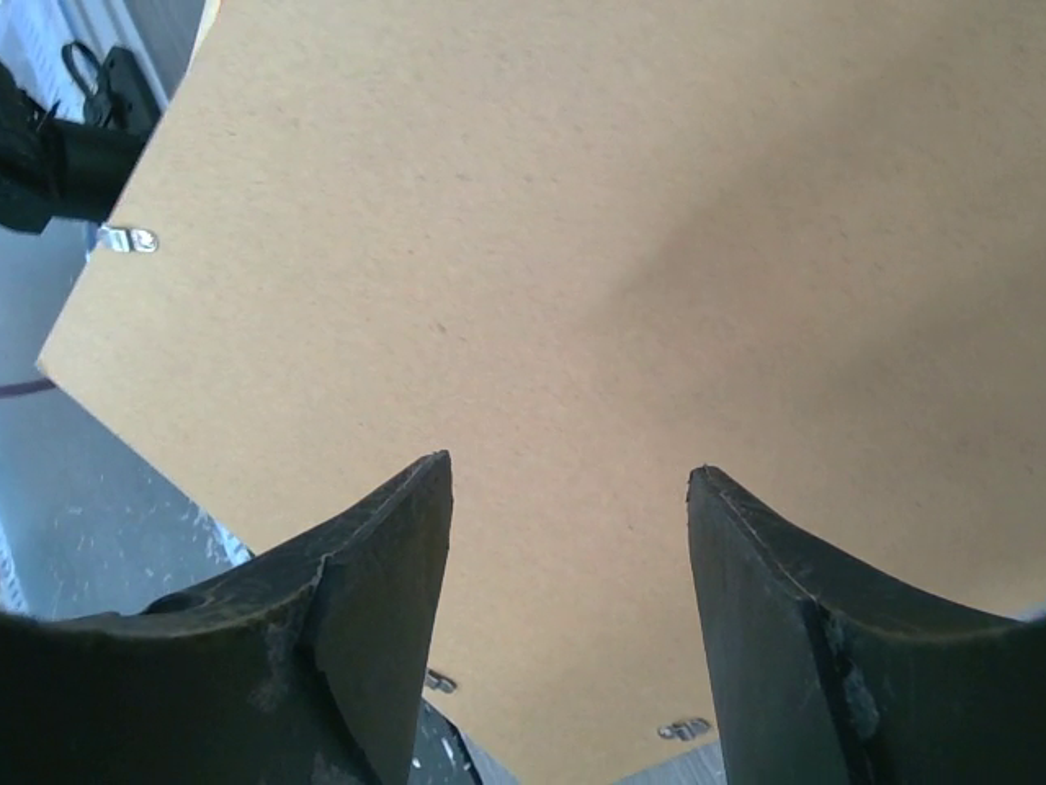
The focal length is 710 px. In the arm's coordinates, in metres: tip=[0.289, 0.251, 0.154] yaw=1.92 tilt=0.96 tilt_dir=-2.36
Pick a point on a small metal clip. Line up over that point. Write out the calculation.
Small metal clip: at (118, 237)
Where the gripper would land: (715, 438)
Offset right in the picture: about -0.188 m
Offset up in the picture: about 0.067 m
Picture right, in the arm's axes = (cos(yaw), sin(yaw)) = (cos(1.92), sin(1.92)) = (-0.342, 0.940)
Picture up, in the arm's axes = (-sin(yaw), cos(yaw)) = (-0.940, -0.342)
Move = offset right * picture right + offset up * picture up = -0.188 * (-0.342, 0.940) + 0.067 * (-0.940, -0.342) = (0.001, -0.200) m
Target = tip + move = (0.289, 0.251) + (0.001, -0.200) = (0.290, 0.051) m
Length of the move = sqrt(0.001^2 + (-0.200)^2) = 0.200 m
Lined up to begin with (within 0.02 m)? 0.200 >= 0.02, so no
